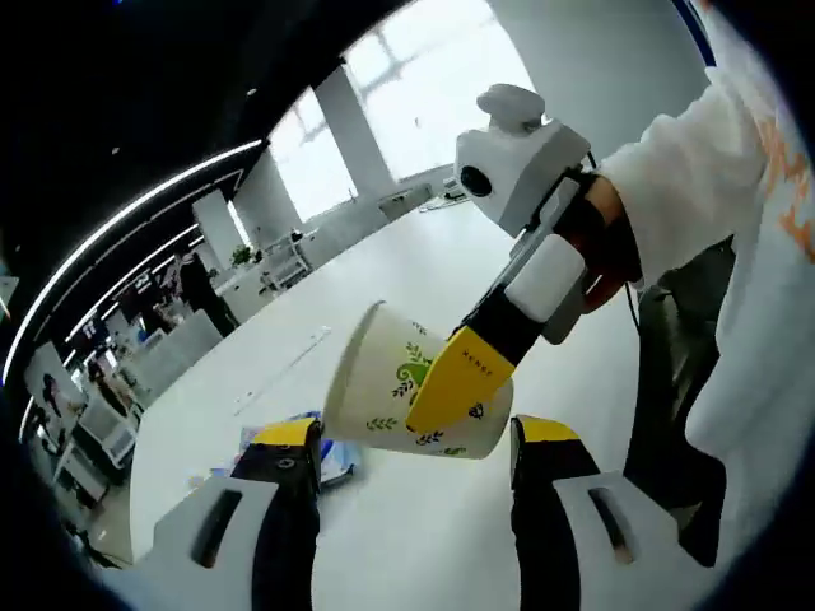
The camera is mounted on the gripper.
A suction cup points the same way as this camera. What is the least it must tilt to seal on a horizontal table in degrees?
64 degrees

